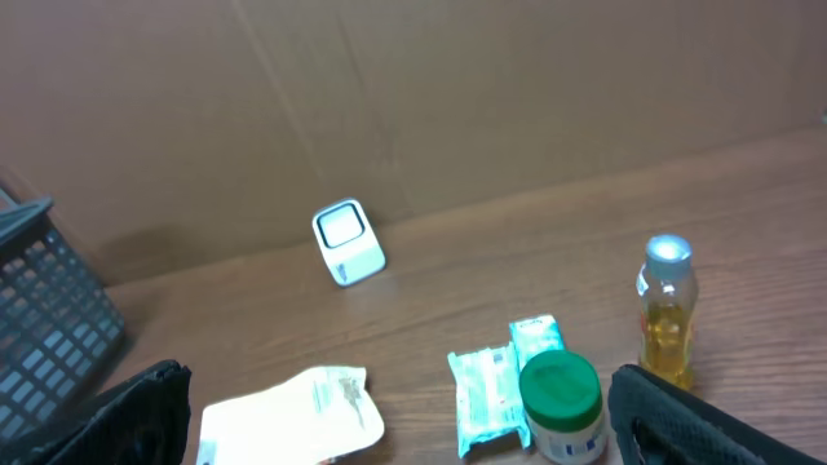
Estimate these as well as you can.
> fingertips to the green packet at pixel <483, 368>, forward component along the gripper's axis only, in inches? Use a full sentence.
Ignoring sideways offset, the green packet at pixel <483, 368> is ahead of the fingertips along the gripper's pointing direction by 11.1 in.
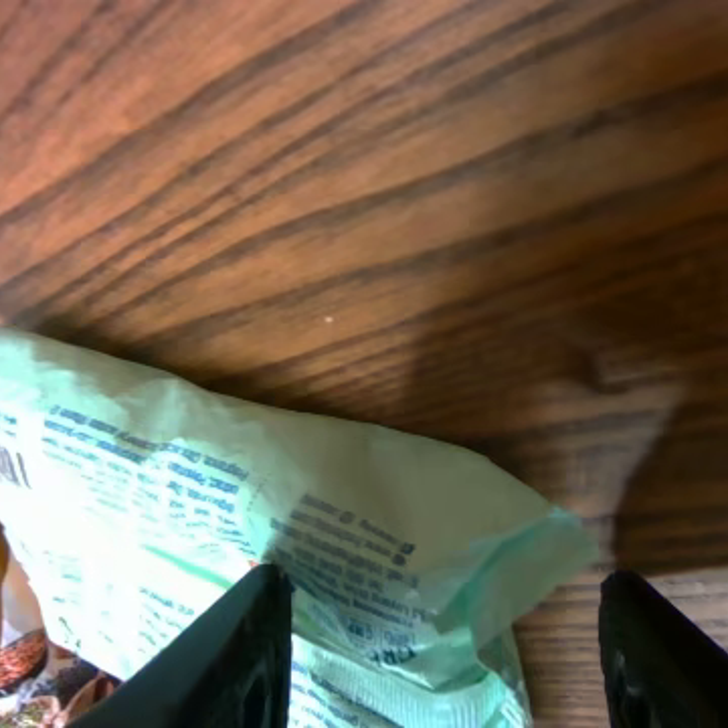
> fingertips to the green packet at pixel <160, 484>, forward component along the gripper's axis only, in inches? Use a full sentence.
Ignoring sideways offset, the green packet at pixel <160, 484> is ahead of the fingertips along the gripper's pointing direction by 0.6 in.
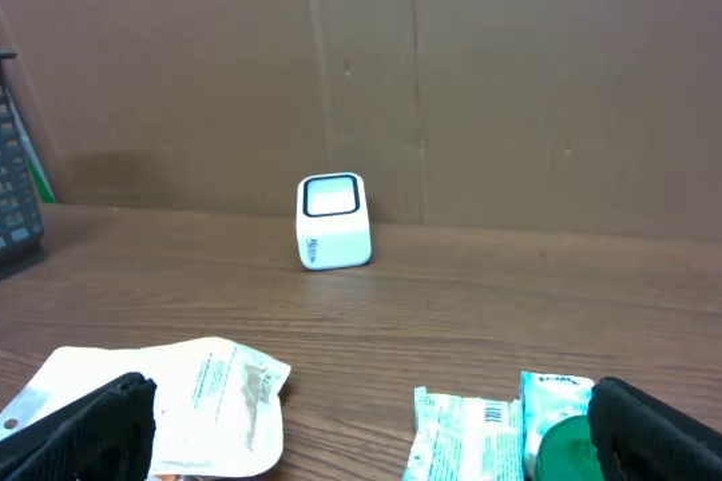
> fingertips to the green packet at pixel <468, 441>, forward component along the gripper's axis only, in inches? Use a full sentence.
Ignoring sideways offset, the green packet at pixel <468, 441> is ahead of the fingertips along the gripper's pointing direction by 4.9 in.
